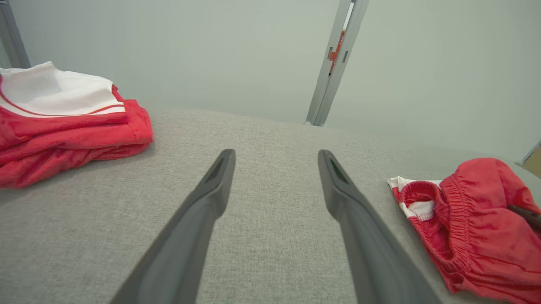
(1) What depth would a depth sensor at the camera report for the garment seen at (477, 223), in m?
Solution: approx. 0.200 m
(2) Please identify which of point (468, 81) and point (262, 191) is nearest the camera.
Solution: point (262, 191)
(3) Which one is farther, camera-wise: point (352, 212) or point (211, 21)?
Solution: point (211, 21)
(4) Is point (205, 74) less than 0.4 m out from the lens? True or false?
Solution: false
(5) Quick check: how far is the garment seen at (477, 223) from point (205, 74), in m?
Solution: approx. 0.707 m
(6) What is the distance between the camera and point (245, 56), in m?
Solution: approx. 0.644 m
(7) Say how far point (468, 81) is from point (352, 212). Answer in m.
Solution: approx. 0.924 m
